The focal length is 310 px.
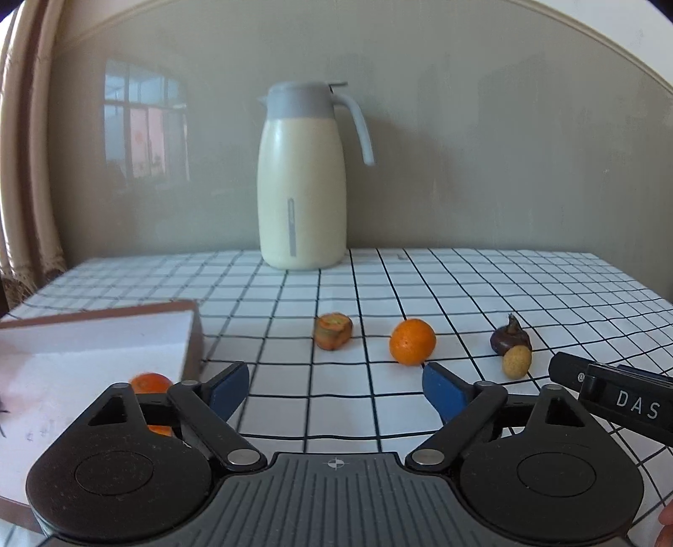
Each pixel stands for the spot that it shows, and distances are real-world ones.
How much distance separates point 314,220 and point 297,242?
3.7cm

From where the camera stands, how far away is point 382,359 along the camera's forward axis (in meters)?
0.258

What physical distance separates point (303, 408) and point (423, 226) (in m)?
0.419

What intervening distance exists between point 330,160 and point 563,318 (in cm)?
35.9

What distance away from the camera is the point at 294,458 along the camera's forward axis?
0.061 m

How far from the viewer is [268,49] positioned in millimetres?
407

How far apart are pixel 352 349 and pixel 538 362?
6.83 inches

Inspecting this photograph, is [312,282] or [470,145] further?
[470,145]

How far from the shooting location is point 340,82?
14.50 inches

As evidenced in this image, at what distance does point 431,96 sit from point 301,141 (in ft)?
0.848

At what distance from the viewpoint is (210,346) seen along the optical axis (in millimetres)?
274

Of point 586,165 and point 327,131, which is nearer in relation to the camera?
point 327,131

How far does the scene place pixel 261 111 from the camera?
17.85 inches

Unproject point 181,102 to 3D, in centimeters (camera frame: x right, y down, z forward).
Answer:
(-27.7, -33.6, 43.7)

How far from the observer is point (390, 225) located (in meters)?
0.532

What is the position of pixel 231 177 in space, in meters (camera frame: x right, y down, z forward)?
(-0.180, -0.194, 0.497)

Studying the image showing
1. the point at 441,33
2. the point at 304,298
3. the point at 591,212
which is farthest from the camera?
the point at 591,212

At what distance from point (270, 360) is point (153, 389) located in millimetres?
109

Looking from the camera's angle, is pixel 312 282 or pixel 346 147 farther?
pixel 346 147

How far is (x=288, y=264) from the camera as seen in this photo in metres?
0.429

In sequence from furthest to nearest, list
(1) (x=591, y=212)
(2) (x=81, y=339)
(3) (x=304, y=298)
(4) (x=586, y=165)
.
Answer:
(1) (x=591, y=212) → (4) (x=586, y=165) → (3) (x=304, y=298) → (2) (x=81, y=339)

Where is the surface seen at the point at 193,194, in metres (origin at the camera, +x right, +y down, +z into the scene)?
(-0.256, -0.172, 0.505)

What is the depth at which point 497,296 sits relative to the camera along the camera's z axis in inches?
14.22
